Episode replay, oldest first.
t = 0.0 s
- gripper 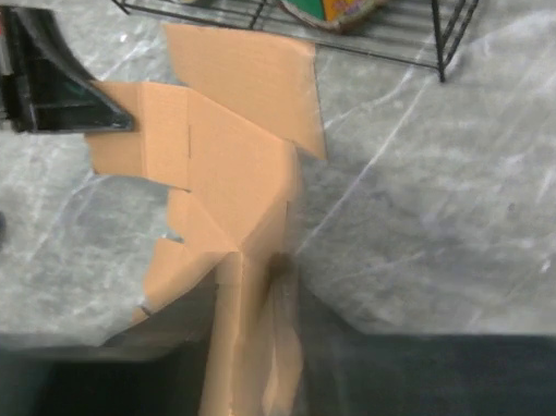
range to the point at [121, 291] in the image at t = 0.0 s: 45.9 cm
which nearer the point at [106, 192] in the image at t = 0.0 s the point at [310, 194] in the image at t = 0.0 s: the point at [310, 194] in the image at t = 0.0 s
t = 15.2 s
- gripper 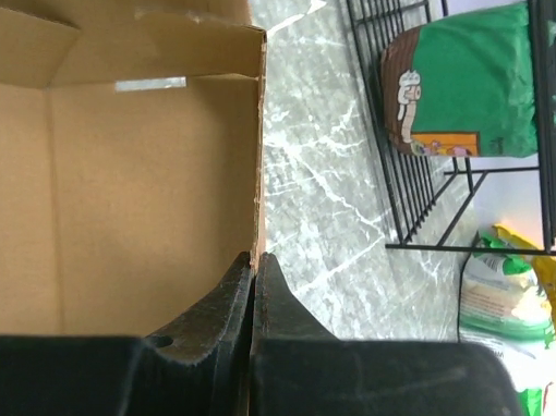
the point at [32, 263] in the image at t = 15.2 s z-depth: 17.2 cm
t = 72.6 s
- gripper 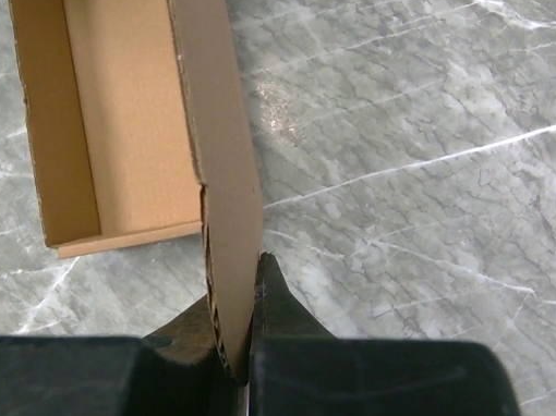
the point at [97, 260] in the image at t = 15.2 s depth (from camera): 18.3 cm
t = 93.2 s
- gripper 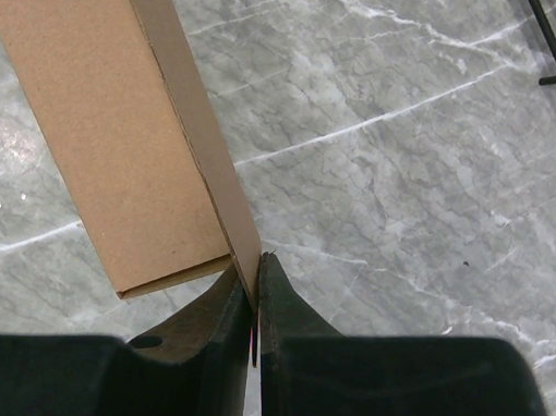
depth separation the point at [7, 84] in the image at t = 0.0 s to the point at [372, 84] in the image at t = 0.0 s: 5.7 cm
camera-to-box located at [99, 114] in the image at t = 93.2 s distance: 13.4 cm
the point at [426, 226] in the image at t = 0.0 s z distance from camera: 34.8 cm
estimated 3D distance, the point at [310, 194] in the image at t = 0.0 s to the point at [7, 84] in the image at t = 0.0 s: 27.0 cm
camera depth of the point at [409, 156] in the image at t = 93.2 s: 26.5 cm
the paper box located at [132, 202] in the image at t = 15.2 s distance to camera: 18.2 cm
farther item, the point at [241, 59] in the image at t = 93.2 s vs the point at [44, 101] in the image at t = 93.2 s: the point at [241, 59] in the image at t = 93.2 s
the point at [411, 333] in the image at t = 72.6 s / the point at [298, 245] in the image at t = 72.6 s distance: 7.9 cm
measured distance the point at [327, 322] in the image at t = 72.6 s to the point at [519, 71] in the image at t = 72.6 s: 17.7 cm
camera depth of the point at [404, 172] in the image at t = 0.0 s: 36.6 cm
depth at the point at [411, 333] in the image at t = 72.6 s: 23.8 cm
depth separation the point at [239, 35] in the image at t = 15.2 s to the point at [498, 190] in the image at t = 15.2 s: 49.9 cm
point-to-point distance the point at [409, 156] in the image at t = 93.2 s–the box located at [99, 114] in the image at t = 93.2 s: 19.0 cm
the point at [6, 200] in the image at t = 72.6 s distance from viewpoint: 24.7 cm
